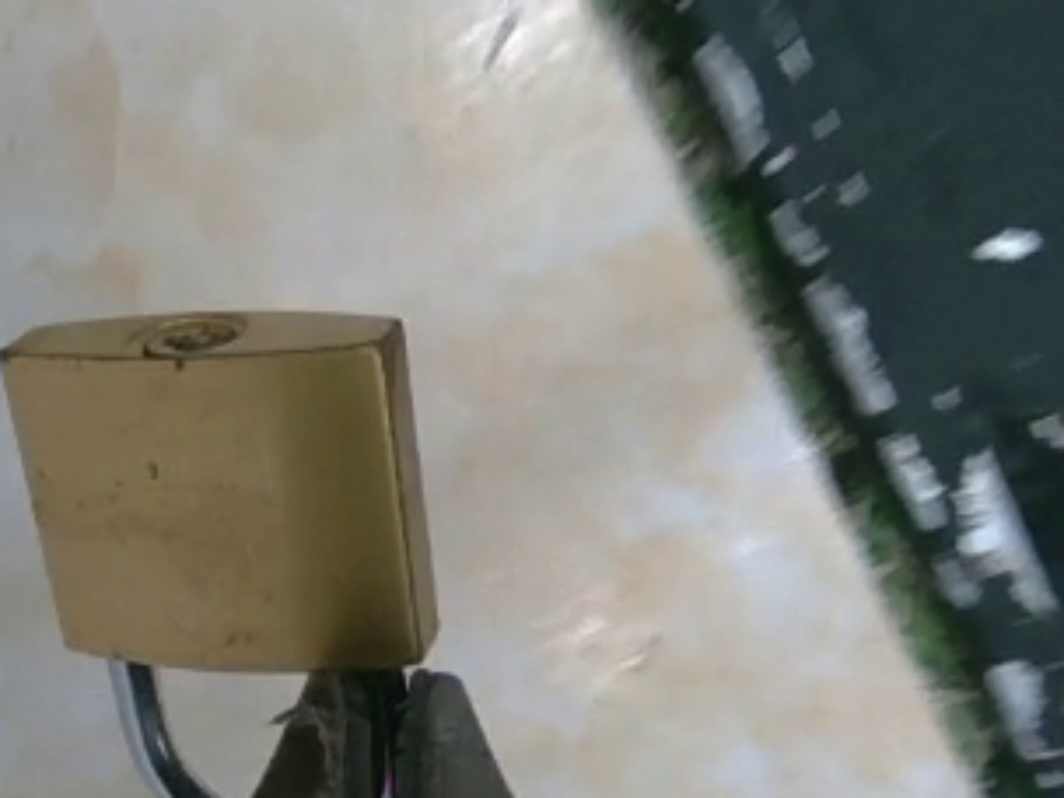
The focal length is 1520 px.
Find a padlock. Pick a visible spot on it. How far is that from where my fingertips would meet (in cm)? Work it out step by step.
Where the fingertips would meet: pixel (392, 719), depth ≈ 14.9 cm
Padlock: pixel (218, 442), depth ≈ 13.2 cm
Forward = object depth - fingertip depth = 13.2 - 14.9 = -1.7 cm
Right of the fingertips ≈ -1.5 cm
Down from the fingertips ≈ -2.6 cm
Distance = sqrt(forward^2 + right^2 + down^2) = sqrt((-1.7)^2 + (-1.5)^2 + (-2.6)^2) = 3.4 cm
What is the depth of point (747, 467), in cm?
19.3
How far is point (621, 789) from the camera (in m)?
0.208
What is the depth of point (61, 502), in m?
0.140
